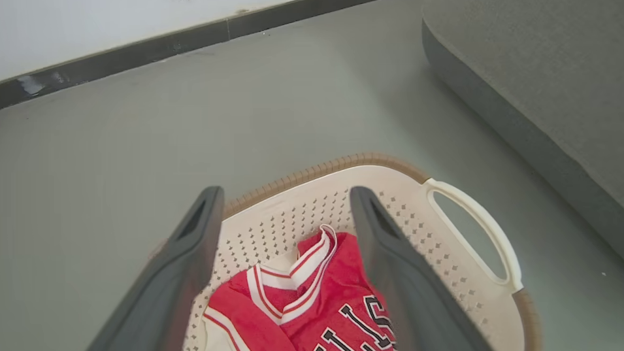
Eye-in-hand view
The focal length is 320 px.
Q: how far away is the point at <536, 123> from the camera in this shot
A rough figure will do.
A: 42 centimeters.
Q: Work out whether the point at <283, 67> or the point at <449, 180> is the more distant one.
A: The point at <283, 67>.
Q: Depth reading at the point at <592, 49>? A rough figure will do.
A: 33 centimeters.
Q: What's the range from the camera to the point at <388, 133>? A rough figure will do.
A: 55 centimeters.
